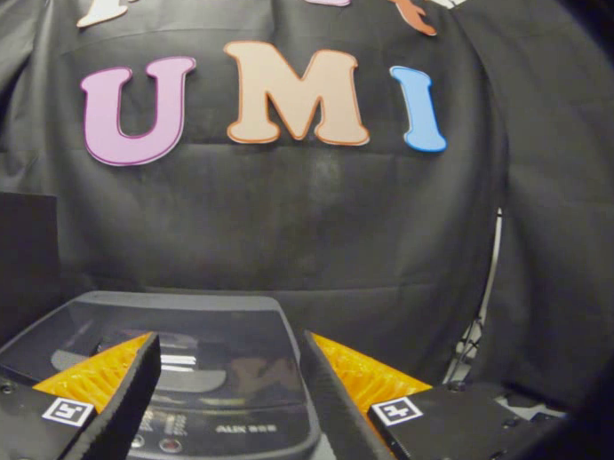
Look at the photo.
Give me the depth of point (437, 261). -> Approximately 74.7cm.
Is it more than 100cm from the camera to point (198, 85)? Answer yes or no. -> No
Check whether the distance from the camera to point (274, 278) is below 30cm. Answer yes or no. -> No
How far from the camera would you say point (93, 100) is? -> Roughly 49.9cm from the viewpoint.
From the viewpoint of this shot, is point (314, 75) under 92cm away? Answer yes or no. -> Yes
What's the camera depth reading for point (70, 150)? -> 50.9cm or so.
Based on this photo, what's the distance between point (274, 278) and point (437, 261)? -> About 45.0cm apart.
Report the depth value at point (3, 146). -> It's 41.5cm away.
